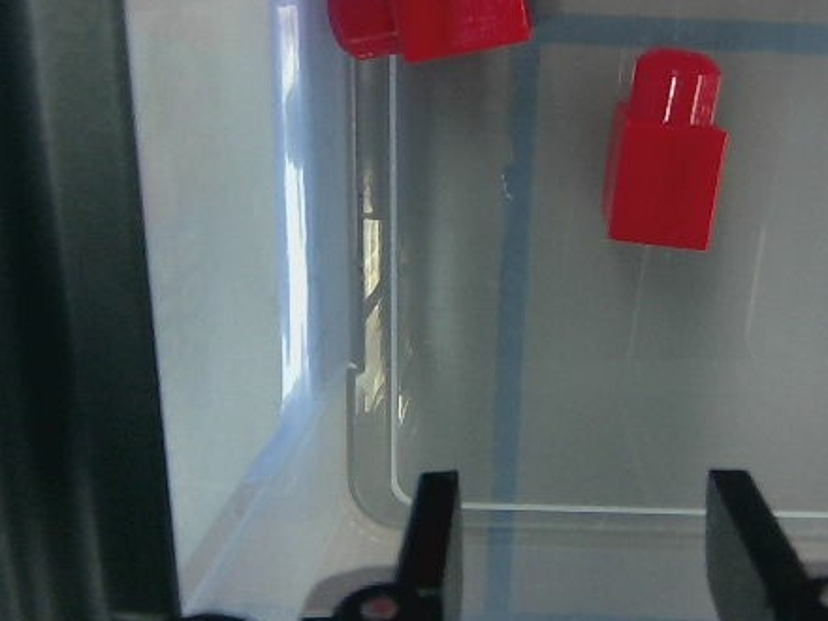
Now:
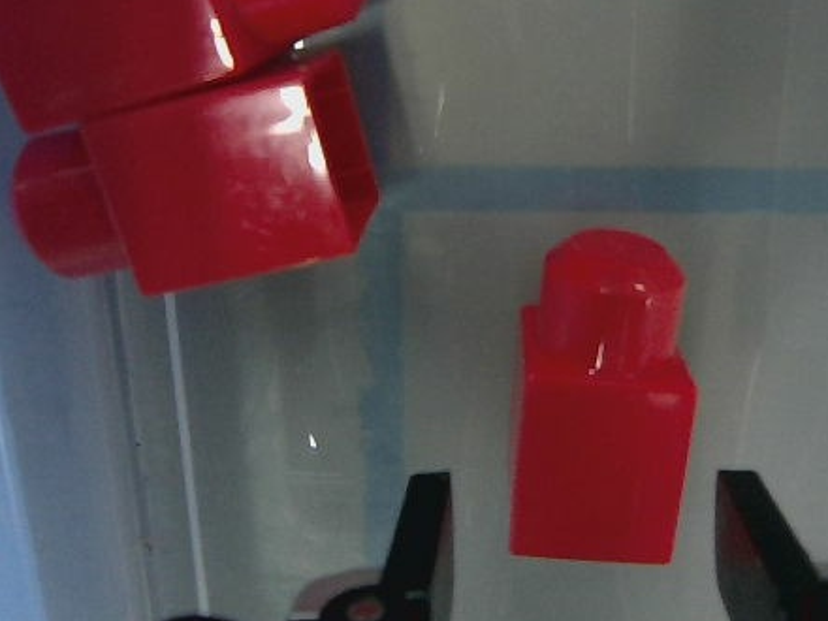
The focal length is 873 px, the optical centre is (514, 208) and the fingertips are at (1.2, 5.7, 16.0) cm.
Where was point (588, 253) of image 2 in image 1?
[662, 55]
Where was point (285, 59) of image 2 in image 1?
out of view
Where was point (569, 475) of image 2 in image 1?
[646, 186]
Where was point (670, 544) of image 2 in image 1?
[706, 236]
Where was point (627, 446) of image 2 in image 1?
[682, 168]
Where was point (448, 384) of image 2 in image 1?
[563, 158]
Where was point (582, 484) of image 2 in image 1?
[654, 192]
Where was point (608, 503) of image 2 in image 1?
[669, 206]
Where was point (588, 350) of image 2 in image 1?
[661, 108]
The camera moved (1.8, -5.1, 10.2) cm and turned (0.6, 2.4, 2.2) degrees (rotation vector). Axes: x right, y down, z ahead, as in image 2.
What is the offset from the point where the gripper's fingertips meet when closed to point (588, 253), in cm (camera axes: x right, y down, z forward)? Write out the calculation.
Match in image 1: (662, 55)
Lens distortion: small
With the camera's turn undone = (662, 55) rotated by (-0.6, -2.4, -2.2) degrees = (619, 60)
Disparity in y = 60 - 253 = -193 px
Pixels from centre = 60 - 208 = -148 px
Depth = (focal length · move down - pixels from centre · move ahead) / disparity = (873 · (-5.1) - (-148) · 10.2) / (-193) = (-4452.3 - (-1509.6)) / (-193) = -2942.7 / (-193) = 15.2 cm
Right of the camera = (x - centre x) · depth / focal length = (588 - 514) · 15.2 / 873 = 1.3 cm
Down from the camera = (y - centre y) · depth / focal length = (253 - 208) · 15.2 / 873 = 0.8 cm
Offset = (right, down, depth) - fingertips = (1.3, 0.8, 15.2) - (1.2, 5.7, 16.0) = (0.1, -4.9, -0.8) cm
Is that point where the fingertips would close? no
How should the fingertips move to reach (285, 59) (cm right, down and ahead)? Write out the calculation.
Match in image 1: out of view, so can't triangulate
Depth by eye ≈ 14.4 cm
Right of the camera = (x - centre x) · depth / focal length = (285 - 514) · 14.4 / 873 = -3.8 cm
Down from the camera = (y - centre y) · depth / focal length = (59 - 208) · 14.4 / 873 = -2.5 cm
Offset = (right, down, depth) - fingertips = (-3.8, -2.5, 14.4) - (1.2, 5.7, 16.0) = (-5.0, -8.2, -1.6) cm
Is that point where the fingertips would close? no
